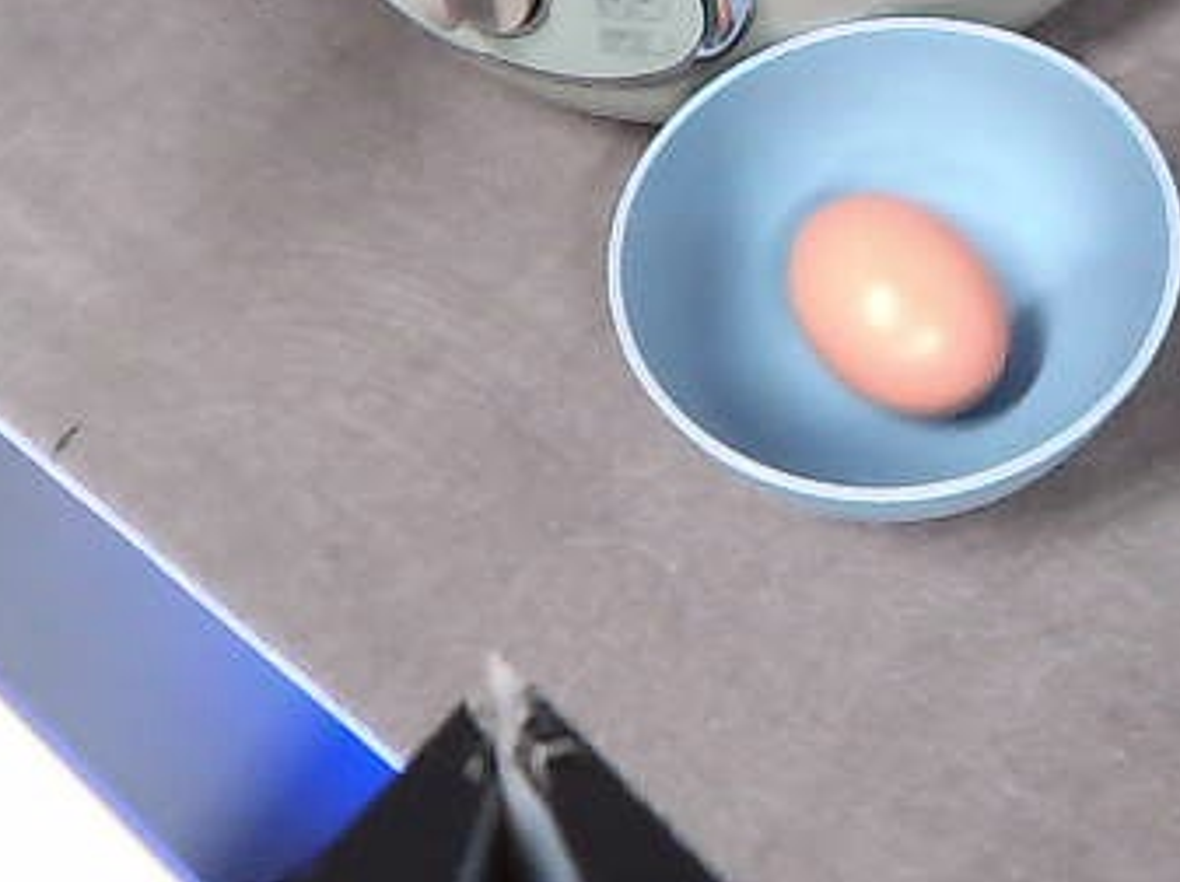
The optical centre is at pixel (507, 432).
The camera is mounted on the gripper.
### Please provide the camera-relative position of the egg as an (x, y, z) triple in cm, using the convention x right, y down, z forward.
[8.6, -3.0, 35.2]

